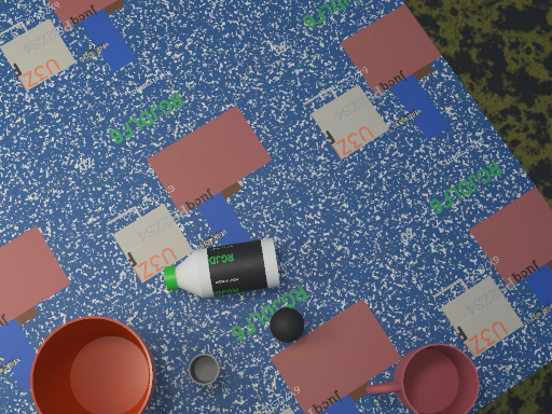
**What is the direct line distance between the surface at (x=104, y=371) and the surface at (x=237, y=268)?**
21.2 cm

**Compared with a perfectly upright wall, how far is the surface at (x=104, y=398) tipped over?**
90 degrees

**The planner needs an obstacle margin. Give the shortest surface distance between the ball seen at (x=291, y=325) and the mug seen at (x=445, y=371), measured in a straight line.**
9.9 cm

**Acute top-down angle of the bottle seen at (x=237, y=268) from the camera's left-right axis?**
9 degrees

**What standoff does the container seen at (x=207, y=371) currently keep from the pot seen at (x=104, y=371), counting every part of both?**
3.8 cm

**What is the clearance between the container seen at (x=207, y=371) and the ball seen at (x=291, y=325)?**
7.3 cm

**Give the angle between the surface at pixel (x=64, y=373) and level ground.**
71 degrees

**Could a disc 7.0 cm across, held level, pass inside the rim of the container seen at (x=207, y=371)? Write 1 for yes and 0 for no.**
0

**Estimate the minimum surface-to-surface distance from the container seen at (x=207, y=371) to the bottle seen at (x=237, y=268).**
6.7 cm

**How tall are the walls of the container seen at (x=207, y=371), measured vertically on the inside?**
3.7 cm

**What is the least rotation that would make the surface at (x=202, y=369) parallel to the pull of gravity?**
89 degrees

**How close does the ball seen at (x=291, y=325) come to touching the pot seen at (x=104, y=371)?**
14.4 cm

